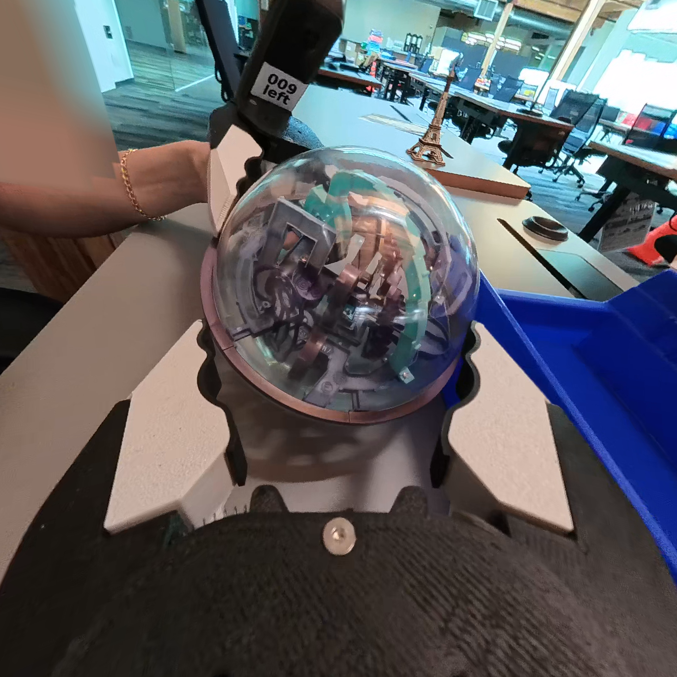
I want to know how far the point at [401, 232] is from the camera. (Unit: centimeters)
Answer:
Depth: 11.7 cm.
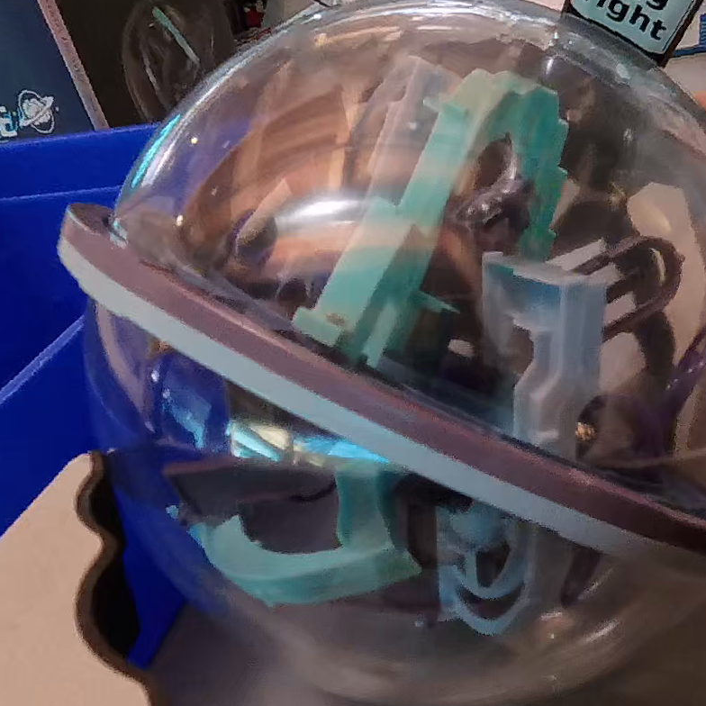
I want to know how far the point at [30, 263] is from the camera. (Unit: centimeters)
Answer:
Depth: 44.7 cm.
